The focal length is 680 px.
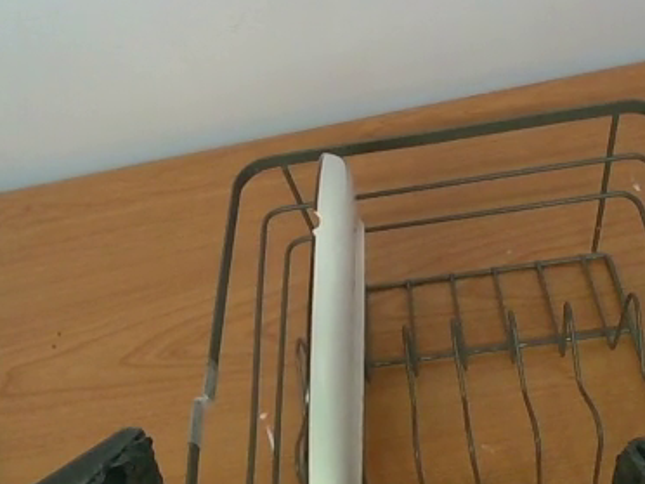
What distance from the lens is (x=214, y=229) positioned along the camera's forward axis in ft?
1.796

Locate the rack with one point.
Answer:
(430, 137)

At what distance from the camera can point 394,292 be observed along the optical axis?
0.472 metres

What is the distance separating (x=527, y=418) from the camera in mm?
397

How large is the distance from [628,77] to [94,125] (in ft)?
1.487

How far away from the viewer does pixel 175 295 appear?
515 millimetres

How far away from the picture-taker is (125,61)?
53.7 cm

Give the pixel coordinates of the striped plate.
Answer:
[332, 372]

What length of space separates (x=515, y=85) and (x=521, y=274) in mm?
199

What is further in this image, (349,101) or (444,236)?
(349,101)

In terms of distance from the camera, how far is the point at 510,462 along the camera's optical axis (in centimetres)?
38.5

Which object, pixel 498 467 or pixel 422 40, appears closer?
pixel 498 467

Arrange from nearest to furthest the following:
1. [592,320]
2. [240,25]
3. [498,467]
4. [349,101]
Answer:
1. [498,467]
2. [592,320]
3. [240,25]
4. [349,101]

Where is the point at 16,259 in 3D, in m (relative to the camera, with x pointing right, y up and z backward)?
(-0.250, -0.014, -0.576)

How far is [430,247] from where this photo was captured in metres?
0.489

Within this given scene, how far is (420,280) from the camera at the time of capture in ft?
1.545

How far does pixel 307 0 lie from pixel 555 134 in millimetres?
219

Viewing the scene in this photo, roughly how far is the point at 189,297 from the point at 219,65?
0.185m

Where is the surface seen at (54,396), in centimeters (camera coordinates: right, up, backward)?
(-18.5, -10.7, -48.7)
